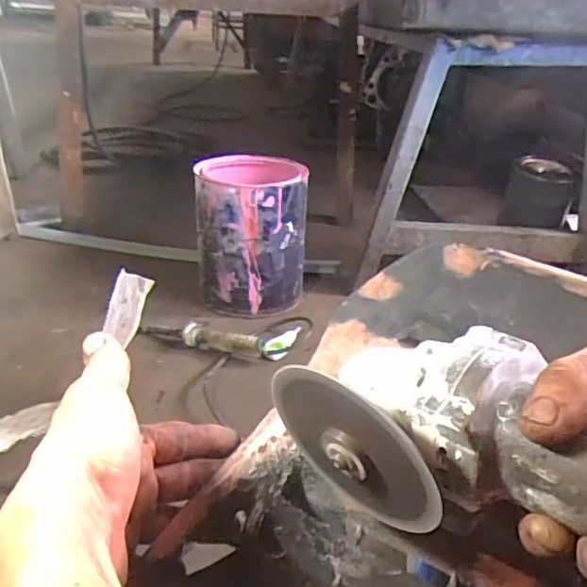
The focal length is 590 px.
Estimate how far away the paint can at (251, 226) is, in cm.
88.5
